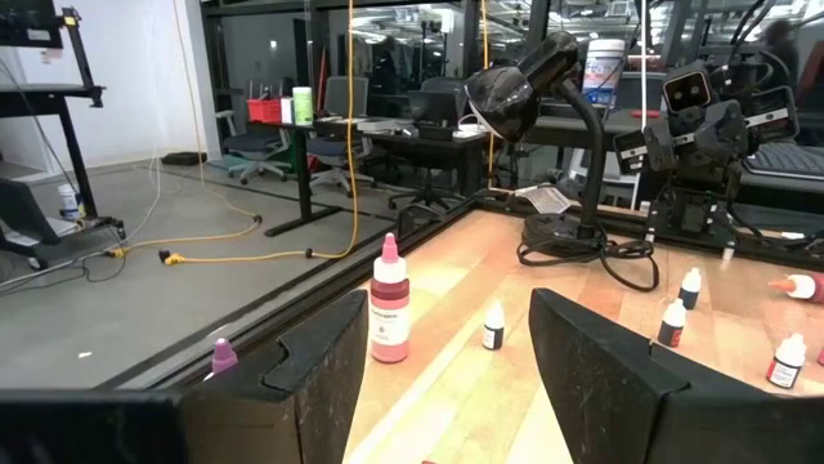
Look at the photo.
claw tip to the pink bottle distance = 25.6 cm.
